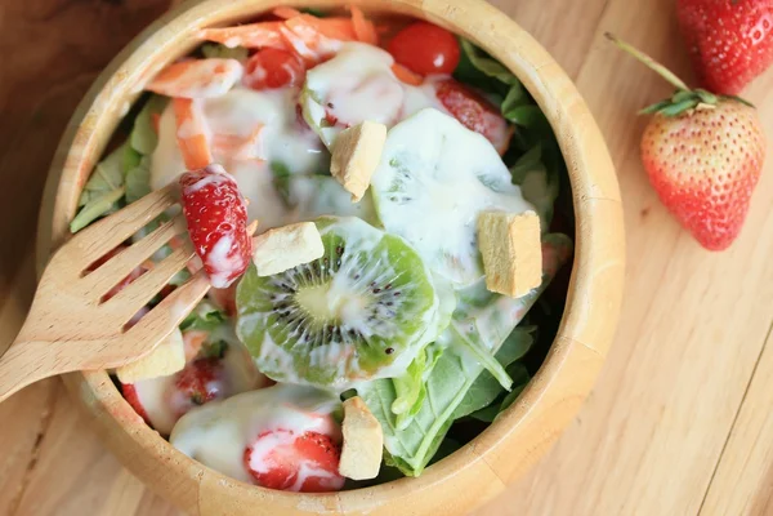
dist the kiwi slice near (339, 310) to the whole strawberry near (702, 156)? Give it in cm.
about 9.9 cm
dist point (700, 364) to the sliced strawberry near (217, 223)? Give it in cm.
about 13.4 cm
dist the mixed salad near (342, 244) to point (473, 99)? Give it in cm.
about 5.5 cm
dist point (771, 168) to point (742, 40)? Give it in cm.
about 3.5 cm
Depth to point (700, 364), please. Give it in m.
about 0.352 m
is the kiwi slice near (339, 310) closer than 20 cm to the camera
no
